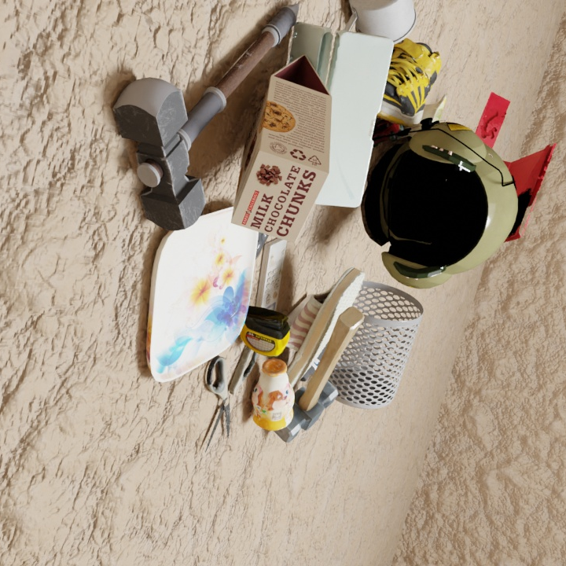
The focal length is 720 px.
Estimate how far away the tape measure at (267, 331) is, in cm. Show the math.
Edges: (243, 325), (288, 339)
True span across the line of sight: about 6.3 cm
Span in pixels = sqrt((288 - 243)^2 + (339 - 325)^2) = 47 px
Depth = focal length * true span / span in pixels = 720 * 6.3 / 47 = 96.5 cm
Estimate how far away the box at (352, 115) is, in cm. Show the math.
Edges: (352, 31), (317, 205)
True span across the line of sight: about 20.8 cm
Span in pixels = sqrt((352 - 317)^2 + (205 - 31)^2) = 177 px
Depth = focal length * true span / span in pixels = 720 * 20.8 / 177 = 84.6 cm
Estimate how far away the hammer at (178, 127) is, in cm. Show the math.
Edges: (282, 7), (172, 230)
True span across the line of sight: about 25.0 cm
Span in pixels = sqrt((282 - 172)^2 + (230 - 7)^2) = 249 px
Depth = focal length * true span / span in pixels = 720 * 25.0 / 249 = 72.3 cm
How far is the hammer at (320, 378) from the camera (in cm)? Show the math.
Edges: (362, 312), (287, 442)
True span across the line of sight: about 22.3 cm
Span in pixels = sqrt((362 - 287)^2 + (442 - 312)^2) = 150 px
Depth = focal length * true span / span in pixels = 720 * 22.3 / 150 = 107.0 cm
